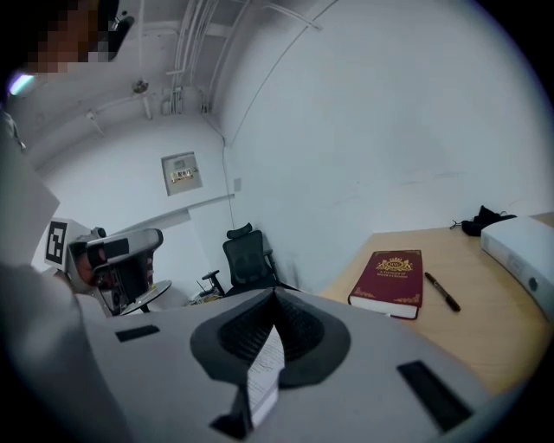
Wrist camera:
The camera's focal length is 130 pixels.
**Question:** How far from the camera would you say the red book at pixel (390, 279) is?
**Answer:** around 234 mm

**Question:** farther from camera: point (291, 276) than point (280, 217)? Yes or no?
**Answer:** yes

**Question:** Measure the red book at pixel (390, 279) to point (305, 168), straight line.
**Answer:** around 795 mm

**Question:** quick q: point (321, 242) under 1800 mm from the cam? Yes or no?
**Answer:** yes

